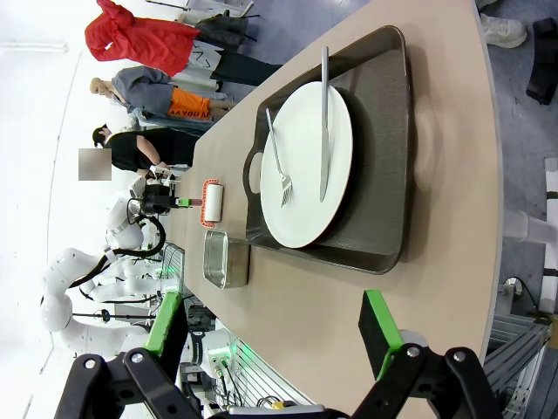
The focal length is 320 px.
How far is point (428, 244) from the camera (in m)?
0.292
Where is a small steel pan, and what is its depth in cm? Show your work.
Pixel: (225, 258)
Endpoints: (224, 288), (227, 233)
Span in the image = √((227 - 224)² + (288 - 233)²) = 55 px
Real span ≈ 11.4 cm
Depth = focal length × real span / span in the image = 320 × 11.4 / 55 = 66.3 cm
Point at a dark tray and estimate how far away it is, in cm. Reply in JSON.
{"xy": [384, 149], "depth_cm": 35.5}
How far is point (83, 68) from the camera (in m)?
3.998
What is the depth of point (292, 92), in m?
0.531
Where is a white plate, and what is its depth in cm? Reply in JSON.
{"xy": [308, 165], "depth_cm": 47.8}
